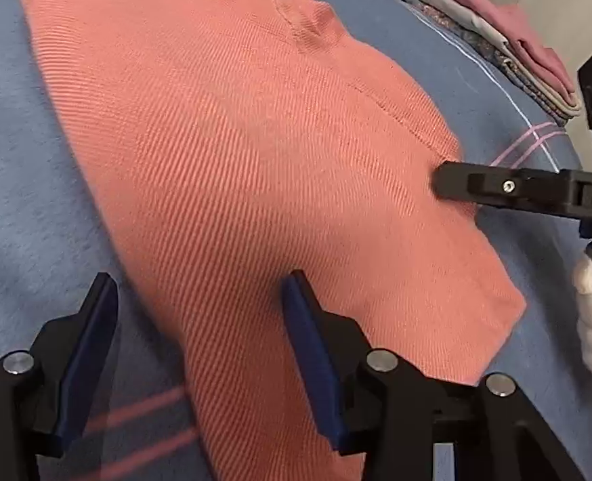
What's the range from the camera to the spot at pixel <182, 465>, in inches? 4.3 in
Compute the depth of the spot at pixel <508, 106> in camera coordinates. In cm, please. 36.8 cm
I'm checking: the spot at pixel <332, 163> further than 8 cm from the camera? yep
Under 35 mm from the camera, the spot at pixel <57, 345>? nope
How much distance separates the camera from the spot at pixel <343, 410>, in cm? 7.7 cm
